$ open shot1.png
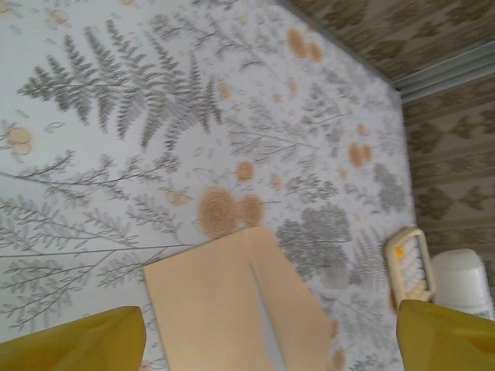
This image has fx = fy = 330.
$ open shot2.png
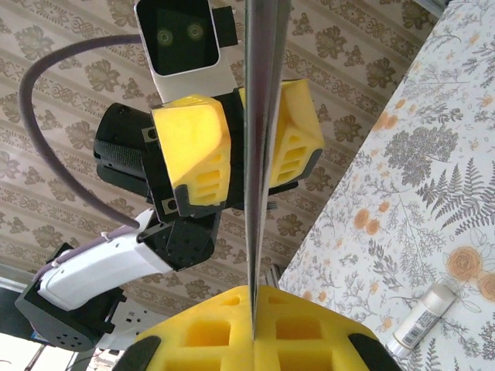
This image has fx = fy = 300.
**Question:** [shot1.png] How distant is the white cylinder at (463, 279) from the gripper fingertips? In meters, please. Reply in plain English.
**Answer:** The separation between the fingertips and the white cylinder at (463, 279) measures 0.112 m.

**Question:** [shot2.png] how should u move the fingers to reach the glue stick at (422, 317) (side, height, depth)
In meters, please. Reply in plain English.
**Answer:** Expressed in the hand's own frame, the displacement to the glue stick at (422, 317) is 0.196 m to the right, 0.208 m down and 0.174 m forward.

